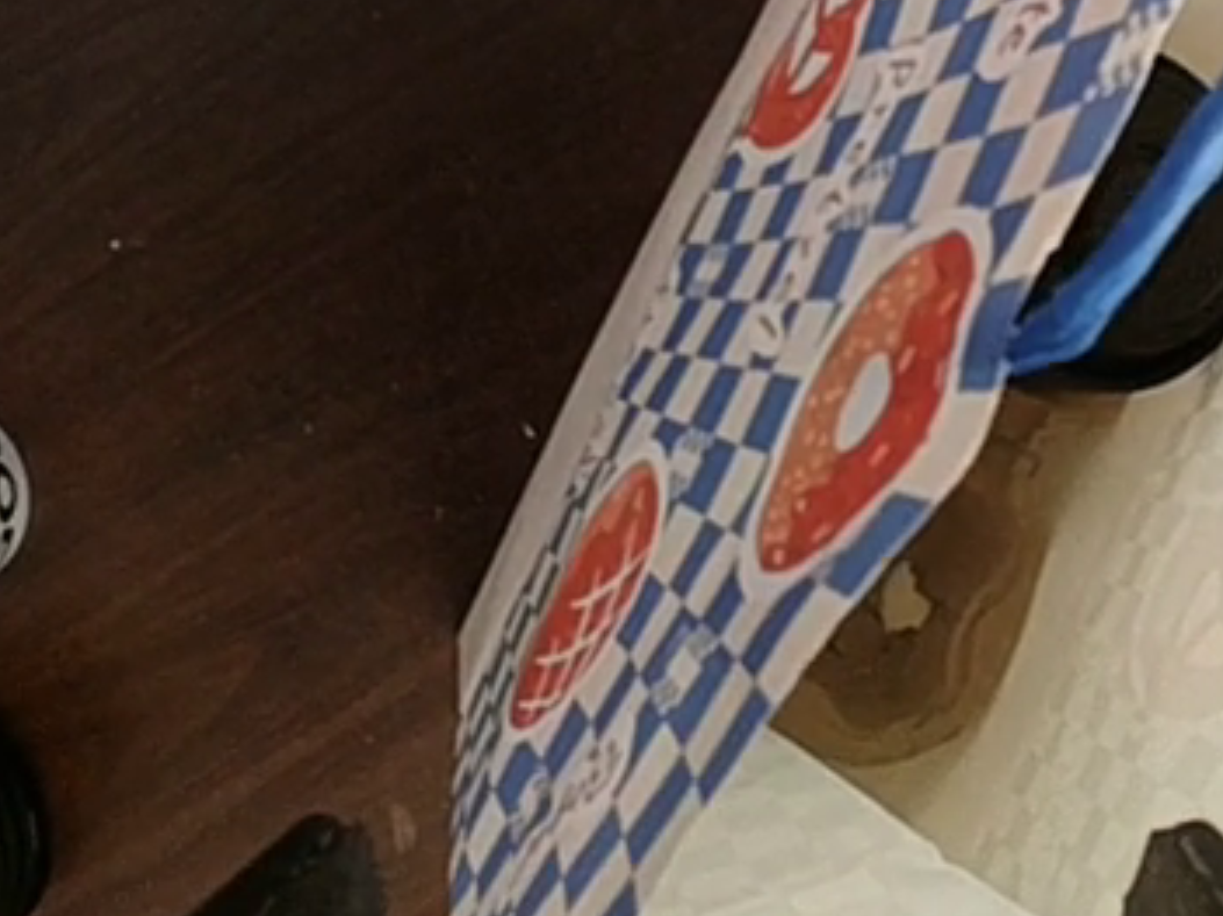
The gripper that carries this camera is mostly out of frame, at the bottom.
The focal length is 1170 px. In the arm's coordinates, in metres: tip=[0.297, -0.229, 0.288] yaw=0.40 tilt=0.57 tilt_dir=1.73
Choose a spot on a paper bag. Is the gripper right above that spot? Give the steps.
Paper bag: at (796, 374)
Where the gripper would land: (624, 557)
Error right in the picture ≈ 0.014 m
Error up in the picture ≈ 0.048 m
Picture right, in the arm's axes = (cos(yaw), sin(yaw)) = (cos(0.40), sin(0.40)) = (0.921, 0.389)
Picture up, in the arm's axes = (-sin(yaw), cos(yaw)) = (-0.389, 0.921)
Move = error right · picture right + error up · picture up = 0.014 · (0.921, 0.389) + 0.048 · (-0.389, 0.921) = (-0.006, 0.050) m
New position = tip + move = (0.297, -0.229) + (-0.006, 0.050) = (0.291, -0.179) m
Length of the move = √((-0.006)² + 0.050²) = 0.050 m
Lined up (within 0.02 m)? 0.050 ≥ 0.02, so no
